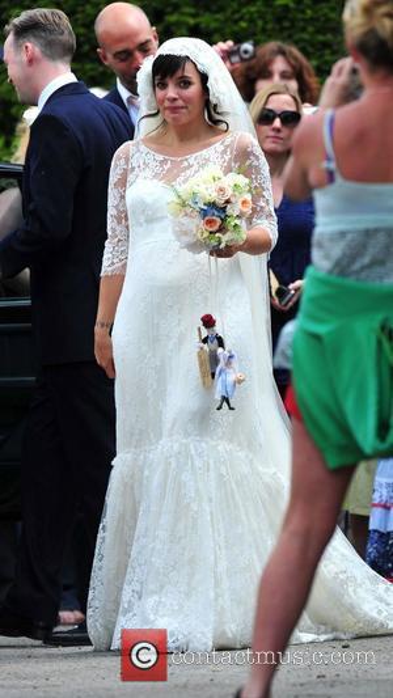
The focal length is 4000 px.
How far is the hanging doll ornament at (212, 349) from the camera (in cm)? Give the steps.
Endpoints: (201, 317), (216, 371)
Physical span ~ 21.8 cm
Span in pixels = sqrt((216 - 201)**2 + (371 - 317)**2) = 56 px
Depth = focal length * physical span / span in pixels = 4000 * 21.8 / 56 = 1557.1 cm
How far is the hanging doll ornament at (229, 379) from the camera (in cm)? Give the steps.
Endpoints: (231, 350), (229, 410)
Physical span ~ 23.3 cm
Span in pixels = sqrt((231 - 229)**2 + (410 - 350)**2) = 60 px
Depth = focal length * physical span / span in pixels = 4000 * 23.3 / 60 = 1553.3 cm
